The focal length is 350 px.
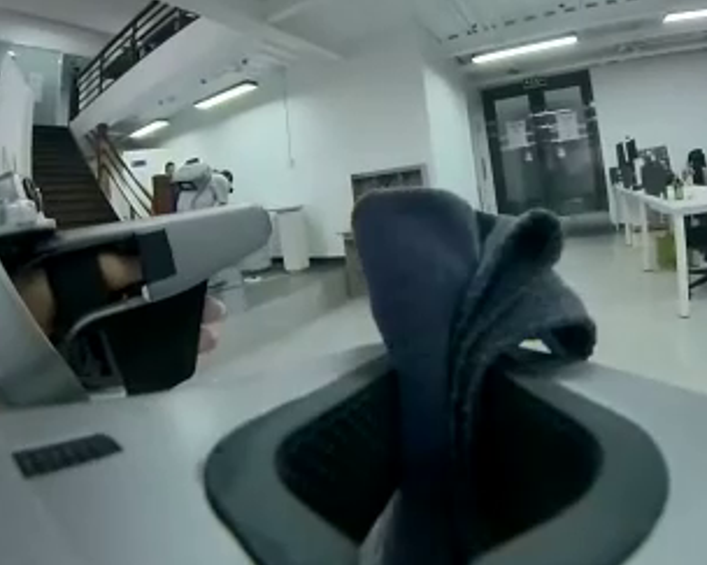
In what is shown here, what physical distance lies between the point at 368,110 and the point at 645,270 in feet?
11.055

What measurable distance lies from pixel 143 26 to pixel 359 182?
4.068 meters

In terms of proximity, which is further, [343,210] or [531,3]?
[343,210]

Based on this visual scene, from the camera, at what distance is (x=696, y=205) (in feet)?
4.683

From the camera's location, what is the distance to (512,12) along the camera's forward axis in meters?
2.687

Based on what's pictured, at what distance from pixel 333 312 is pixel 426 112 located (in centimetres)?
219.2

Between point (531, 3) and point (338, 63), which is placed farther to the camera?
point (338, 63)

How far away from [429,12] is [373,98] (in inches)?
43.78

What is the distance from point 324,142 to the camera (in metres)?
3.928

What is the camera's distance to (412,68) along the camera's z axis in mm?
3100

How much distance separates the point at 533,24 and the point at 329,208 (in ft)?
10.634

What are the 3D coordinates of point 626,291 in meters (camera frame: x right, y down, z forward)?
(2.261, 0.217, 2.455)

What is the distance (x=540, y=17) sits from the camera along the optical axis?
8.874 feet

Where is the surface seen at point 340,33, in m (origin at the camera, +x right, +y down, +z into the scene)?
(-0.261, -2.647, 3.204)

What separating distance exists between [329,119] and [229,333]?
2561mm

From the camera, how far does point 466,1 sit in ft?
8.192

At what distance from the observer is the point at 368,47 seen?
10.823 feet

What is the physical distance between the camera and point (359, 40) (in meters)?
3.336

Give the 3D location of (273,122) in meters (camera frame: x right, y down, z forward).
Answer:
(-1.127, -2.023, 4.306)

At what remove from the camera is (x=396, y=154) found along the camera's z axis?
3448 mm

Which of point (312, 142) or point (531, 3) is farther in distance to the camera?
point (312, 142)
